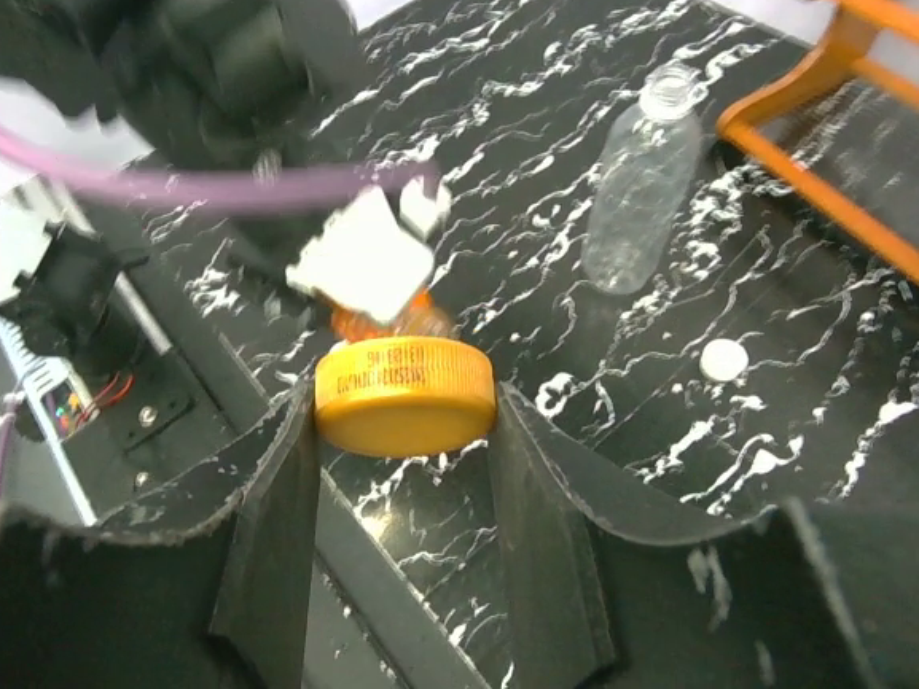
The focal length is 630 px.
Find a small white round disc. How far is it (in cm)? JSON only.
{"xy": [725, 358], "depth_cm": 50.0}
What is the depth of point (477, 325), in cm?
55.2
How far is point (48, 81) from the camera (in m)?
0.27
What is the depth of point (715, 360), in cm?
50.2
